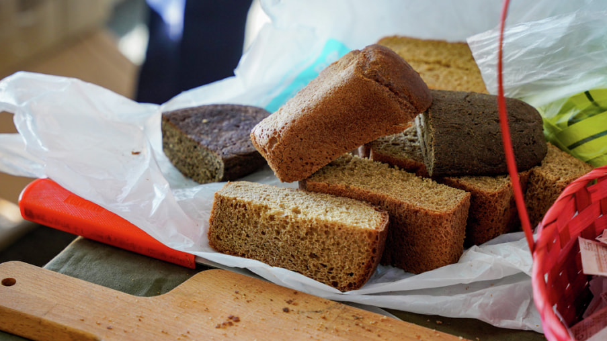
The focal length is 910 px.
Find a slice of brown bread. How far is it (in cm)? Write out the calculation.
Position in the image: (342, 111)
Opposite edges: (263, 154), (414, 70)
Span in the image = sqrt((414 - 263)^2 + (154 - 70)^2) = 173 px
True span: about 12.2 cm
Depth = focal length * true span / span in the image = 910 * 12.2 / 173 = 64.2 cm
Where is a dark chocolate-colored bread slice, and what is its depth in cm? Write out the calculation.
Position in the image: (477, 135)
Opposite edges: (419, 133), (544, 138)
Span in the image = sqrt((544 - 419)^2 + (138 - 133)^2) = 125 px
True span: about 8.9 cm
Depth = focal length * true span / span in the image = 910 * 8.9 / 125 = 64.8 cm
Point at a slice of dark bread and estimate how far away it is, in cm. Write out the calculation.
Position in the image: (300, 231)
Opposite edges: (212, 212), (382, 250)
Span in the image = sqrt((382 - 212)^2 + (250 - 212)^2) = 174 px
True span: about 11.8 cm
Depth = focal length * true span / span in the image = 910 * 11.8 / 174 = 61.7 cm
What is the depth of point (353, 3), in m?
0.801
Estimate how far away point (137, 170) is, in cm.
68.8
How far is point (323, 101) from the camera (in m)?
0.637
